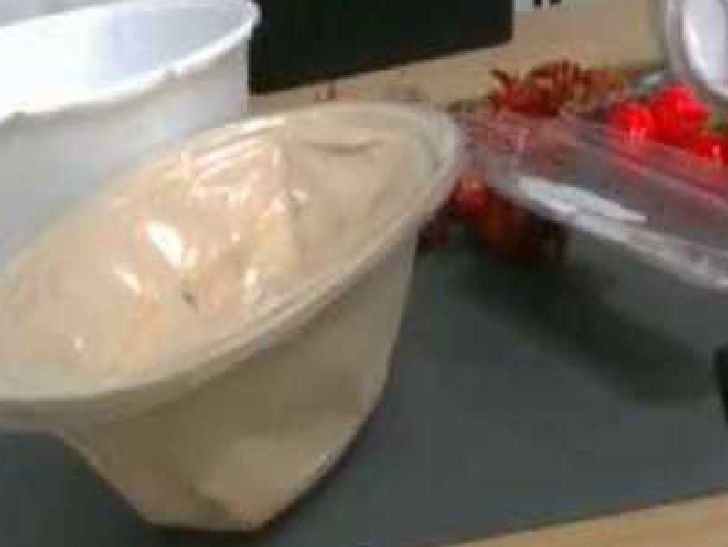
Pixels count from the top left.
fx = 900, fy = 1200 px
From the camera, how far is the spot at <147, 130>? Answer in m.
~0.353 m

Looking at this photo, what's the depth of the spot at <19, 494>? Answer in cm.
~29.9 cm

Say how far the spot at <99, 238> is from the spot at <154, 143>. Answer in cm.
~5.0 cm

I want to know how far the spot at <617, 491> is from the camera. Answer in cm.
~26.7 cm

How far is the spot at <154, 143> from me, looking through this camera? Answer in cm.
~35.8 cm

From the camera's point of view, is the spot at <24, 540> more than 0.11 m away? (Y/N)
Y

